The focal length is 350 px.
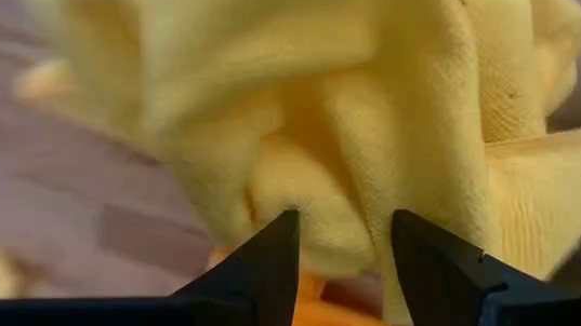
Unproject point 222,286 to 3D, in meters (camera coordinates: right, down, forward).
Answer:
(-0.012, 0.021, 0.061)

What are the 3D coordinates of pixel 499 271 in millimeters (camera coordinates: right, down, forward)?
(40, 21, 64)

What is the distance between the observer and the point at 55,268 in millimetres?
286

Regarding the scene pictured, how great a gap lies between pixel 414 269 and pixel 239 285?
4.6cm

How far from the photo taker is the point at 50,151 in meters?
0.258

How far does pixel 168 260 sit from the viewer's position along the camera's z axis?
0.875ft

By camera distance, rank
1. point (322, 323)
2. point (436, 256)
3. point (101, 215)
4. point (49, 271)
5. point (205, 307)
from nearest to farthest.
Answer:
point (205, 307)
point (436, 256)
point (322, 323)
point (101, 215)
point (49, 271)

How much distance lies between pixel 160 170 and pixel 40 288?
154 millimetres

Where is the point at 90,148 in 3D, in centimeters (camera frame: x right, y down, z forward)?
(-13.8, -1.0, 25.2)

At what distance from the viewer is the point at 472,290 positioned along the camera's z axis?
60mm

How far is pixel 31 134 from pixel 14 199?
5.6cm

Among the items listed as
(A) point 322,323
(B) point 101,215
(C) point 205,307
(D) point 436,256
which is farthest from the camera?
(B) point 101,215

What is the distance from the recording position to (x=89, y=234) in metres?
0.272

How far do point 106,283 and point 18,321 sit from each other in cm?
28.2

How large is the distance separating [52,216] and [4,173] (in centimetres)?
4.5

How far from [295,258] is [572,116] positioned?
200 mm

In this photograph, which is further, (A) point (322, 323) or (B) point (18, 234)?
(B) point (18, 234)

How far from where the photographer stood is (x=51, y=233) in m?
0.277

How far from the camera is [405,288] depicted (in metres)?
0.092

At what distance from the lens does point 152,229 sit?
26.2 cm

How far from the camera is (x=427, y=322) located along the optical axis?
0.257 ft

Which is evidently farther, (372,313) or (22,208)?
(22,208)
